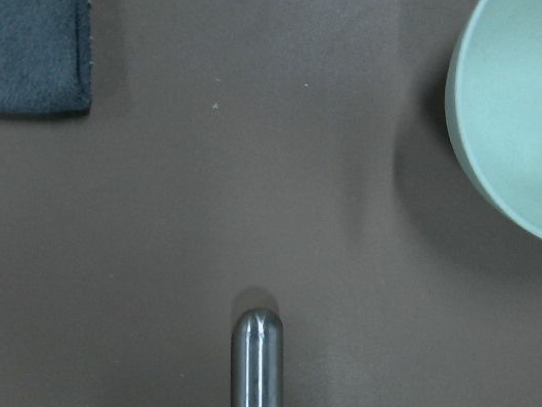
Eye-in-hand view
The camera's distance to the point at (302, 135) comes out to 0.244 metres.
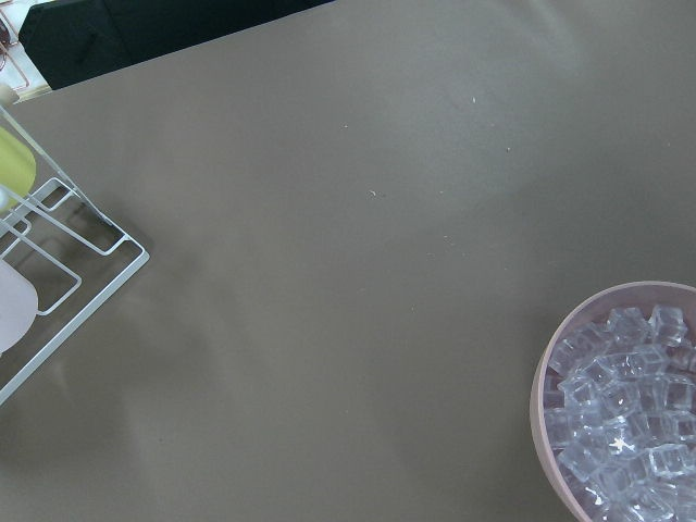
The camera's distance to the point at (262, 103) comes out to 0.554 metres.
